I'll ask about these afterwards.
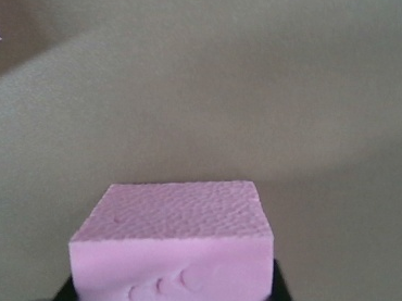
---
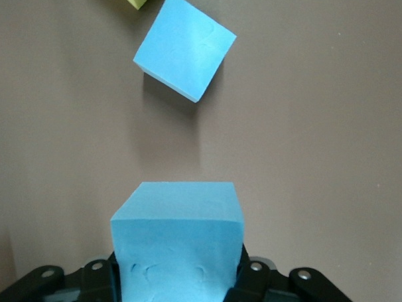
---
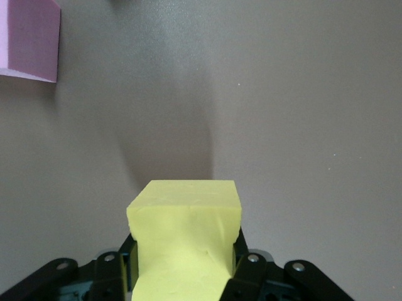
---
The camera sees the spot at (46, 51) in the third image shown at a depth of 18.5 cm.
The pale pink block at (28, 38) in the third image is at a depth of 16.3 cm.
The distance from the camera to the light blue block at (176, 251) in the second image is 11.5 cm.
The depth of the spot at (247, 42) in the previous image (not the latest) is 26.2 cm.
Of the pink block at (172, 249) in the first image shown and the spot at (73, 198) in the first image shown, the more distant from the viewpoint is the spot at (73, 198) in the first image shown.
